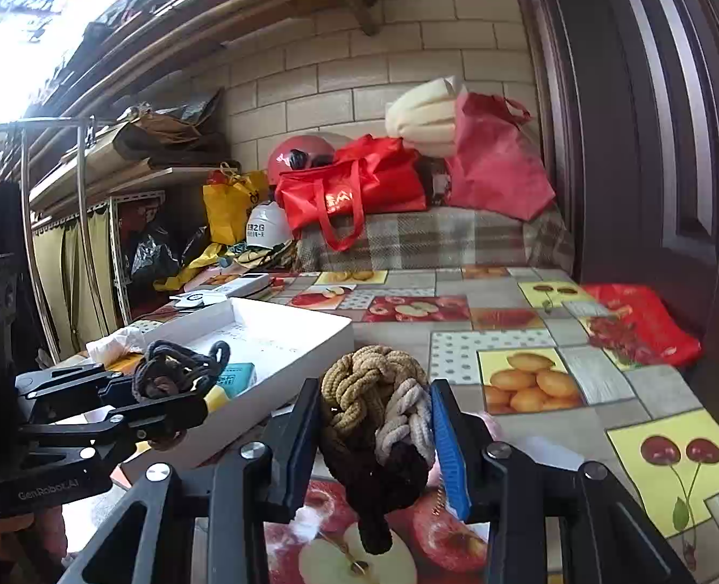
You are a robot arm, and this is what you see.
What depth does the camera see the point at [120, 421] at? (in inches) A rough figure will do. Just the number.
4
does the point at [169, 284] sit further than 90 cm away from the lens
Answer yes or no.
yes
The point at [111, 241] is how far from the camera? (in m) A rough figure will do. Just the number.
0.99
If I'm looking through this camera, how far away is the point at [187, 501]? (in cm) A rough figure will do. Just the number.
6
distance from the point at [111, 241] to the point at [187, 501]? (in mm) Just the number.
1317
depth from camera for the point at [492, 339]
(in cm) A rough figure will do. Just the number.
39
